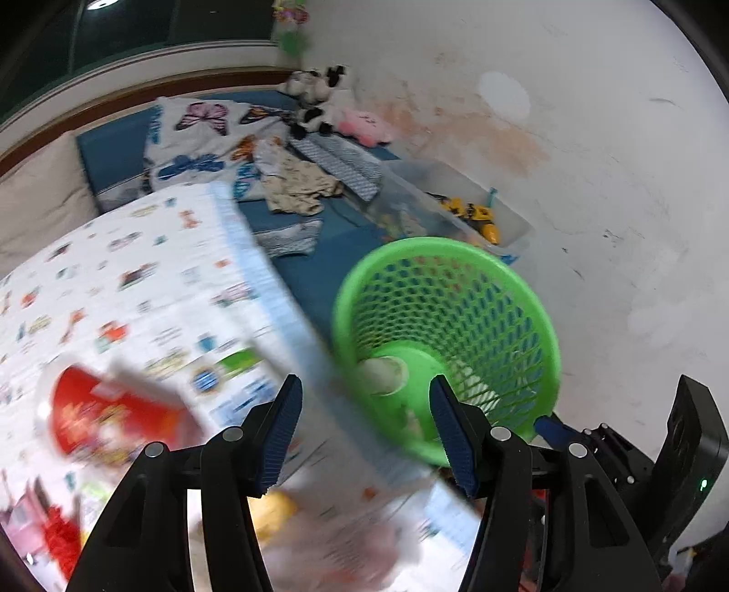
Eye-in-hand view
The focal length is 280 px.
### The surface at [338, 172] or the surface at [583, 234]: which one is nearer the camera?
the surface at [583, 234]

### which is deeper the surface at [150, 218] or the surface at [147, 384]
the surface at [150, 218]

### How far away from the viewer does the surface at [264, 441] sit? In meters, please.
0.077 m

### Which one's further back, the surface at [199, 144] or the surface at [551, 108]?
the surface at [199, 144]

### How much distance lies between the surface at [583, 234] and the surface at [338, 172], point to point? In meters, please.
0.863 m

